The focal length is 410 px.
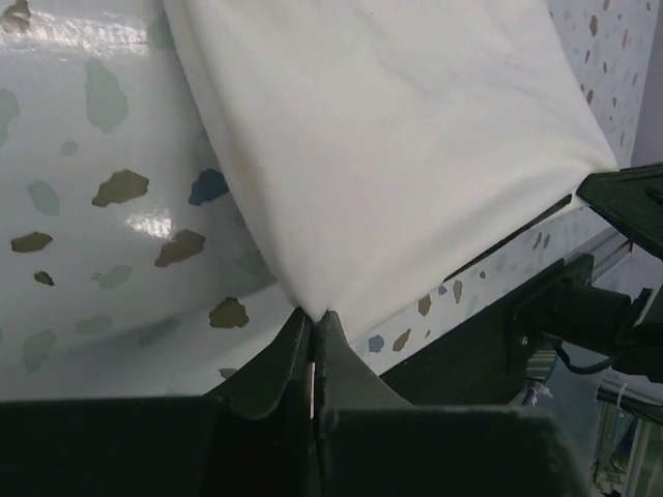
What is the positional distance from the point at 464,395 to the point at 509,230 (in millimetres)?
190

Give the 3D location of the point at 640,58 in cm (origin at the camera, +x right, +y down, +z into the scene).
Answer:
(36.0, -23.0, 47.6)

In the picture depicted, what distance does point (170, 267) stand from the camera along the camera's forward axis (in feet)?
0.514

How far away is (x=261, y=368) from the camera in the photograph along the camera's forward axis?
0.090 metres

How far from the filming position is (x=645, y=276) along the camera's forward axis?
61.3 cm

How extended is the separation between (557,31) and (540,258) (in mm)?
201

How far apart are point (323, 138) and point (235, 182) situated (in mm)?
47

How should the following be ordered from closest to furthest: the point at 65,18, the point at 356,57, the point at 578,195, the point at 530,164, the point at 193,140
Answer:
the point at 65,18 → the point at 193,140 → the point at 356,57 → the point at 530,164 → the point at 578,195

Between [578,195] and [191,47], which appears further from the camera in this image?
[578,195]

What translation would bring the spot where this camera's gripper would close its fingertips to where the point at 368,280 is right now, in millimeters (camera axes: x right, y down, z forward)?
(21, -13, 19)

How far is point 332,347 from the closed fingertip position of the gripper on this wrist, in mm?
45

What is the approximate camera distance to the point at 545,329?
409 millimetres

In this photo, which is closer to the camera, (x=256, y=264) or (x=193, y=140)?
(x=193, y=140)

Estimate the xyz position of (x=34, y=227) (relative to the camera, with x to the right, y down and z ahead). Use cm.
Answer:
(-9.5, -0.8, 12.5)

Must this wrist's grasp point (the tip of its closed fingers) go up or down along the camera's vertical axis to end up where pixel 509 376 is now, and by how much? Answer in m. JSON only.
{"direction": "down", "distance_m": 0.099}

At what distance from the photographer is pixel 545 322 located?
0.406 metres

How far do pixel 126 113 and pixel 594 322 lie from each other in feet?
1.331

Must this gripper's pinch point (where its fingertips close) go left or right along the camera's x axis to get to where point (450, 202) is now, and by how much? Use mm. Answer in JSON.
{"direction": "right", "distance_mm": 62}

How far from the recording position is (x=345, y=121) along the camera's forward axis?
0.180 metres

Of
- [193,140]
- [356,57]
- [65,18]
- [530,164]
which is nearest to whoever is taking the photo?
[65,18]

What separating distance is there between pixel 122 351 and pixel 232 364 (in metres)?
0.049

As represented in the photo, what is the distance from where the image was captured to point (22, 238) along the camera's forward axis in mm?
124

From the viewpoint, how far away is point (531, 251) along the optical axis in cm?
38.2

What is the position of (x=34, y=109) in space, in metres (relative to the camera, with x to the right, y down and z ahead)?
(-0.091, -0.043, 0.119)

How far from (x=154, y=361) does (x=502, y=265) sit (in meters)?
0.287

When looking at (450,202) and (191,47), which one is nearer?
(191,47)

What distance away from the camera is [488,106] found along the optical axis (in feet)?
0.725
